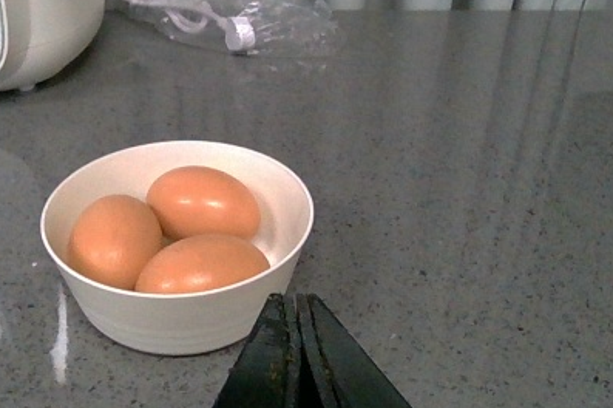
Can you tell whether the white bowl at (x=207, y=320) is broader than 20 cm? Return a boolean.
false

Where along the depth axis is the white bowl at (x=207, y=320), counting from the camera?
I'd say 237 mm.

